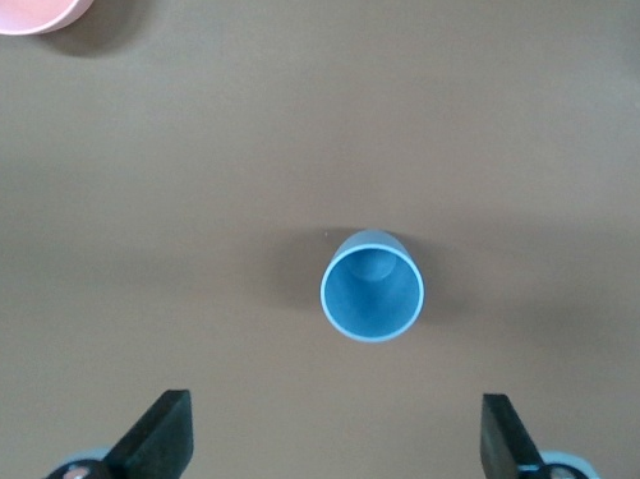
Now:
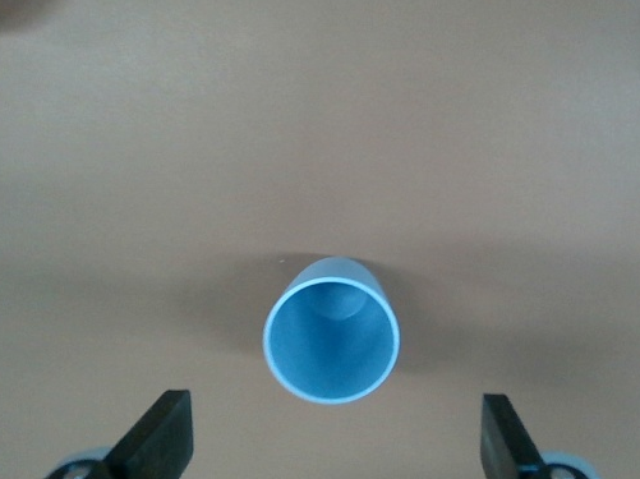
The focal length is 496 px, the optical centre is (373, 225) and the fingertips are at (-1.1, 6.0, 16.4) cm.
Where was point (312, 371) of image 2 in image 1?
[351, 325]
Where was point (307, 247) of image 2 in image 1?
[347, 222]
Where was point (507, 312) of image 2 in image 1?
[513, 274]
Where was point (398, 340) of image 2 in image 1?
[423, 294]
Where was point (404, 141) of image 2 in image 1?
[425, 133]
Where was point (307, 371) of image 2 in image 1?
[347, 325]
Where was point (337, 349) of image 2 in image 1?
[372, 306]
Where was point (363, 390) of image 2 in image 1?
[392, 341]
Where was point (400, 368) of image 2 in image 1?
[423, 320]
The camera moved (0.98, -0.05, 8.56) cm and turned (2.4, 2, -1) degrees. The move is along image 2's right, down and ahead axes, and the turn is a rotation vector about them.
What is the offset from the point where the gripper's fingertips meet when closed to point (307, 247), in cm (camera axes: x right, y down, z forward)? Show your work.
Same point in image 1: (347, 222)
Lens distortion: small
Without the rotation = (347, 222) rotated by (-2.4, -2, 1) degrees = (329, 242)
Disparity in x = 329 − 307 = 22 px
Pixels from centre = 329 − 373 = -44 px
Depth = (focal length × move right − pixels from centre × move ahead) / disparity = (496 × 0.98 − (-44) × 8.56) / 22 = (486.08 − (-376.64)) / 22 = 862.72 / 22 = 39.2 cm
Right of the camera = (x − centre x) × depth / focal length = (307 − 373) × 39.2 / 496 = -5.2 cm
Down from the camera = (y − centre y) × depth / focal length = (247 − 225) × 39.2 / 496 = 1.7 cm
From the fingertips = (right, down, depth) − fingertips = (-5.2, 1.7, 39.2) − (-1.1, 6.0, 16.4) = (-4.1, -4.3, 22.8) cm
If I closed now, would that point be between the fingertips? no
